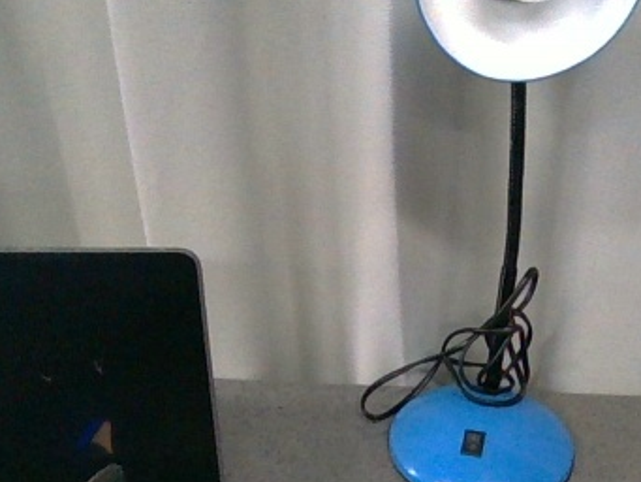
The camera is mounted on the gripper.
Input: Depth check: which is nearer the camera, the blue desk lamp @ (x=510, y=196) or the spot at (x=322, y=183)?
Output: blue desk lamp @ (x=510, y=196)
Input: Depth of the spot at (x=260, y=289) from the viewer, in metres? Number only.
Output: 0.615
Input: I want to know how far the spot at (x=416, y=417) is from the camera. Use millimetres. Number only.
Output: 554
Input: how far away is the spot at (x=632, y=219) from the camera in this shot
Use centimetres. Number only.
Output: 53.8
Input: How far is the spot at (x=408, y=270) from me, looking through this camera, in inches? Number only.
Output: 22.8
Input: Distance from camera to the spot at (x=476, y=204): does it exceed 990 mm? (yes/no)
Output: no
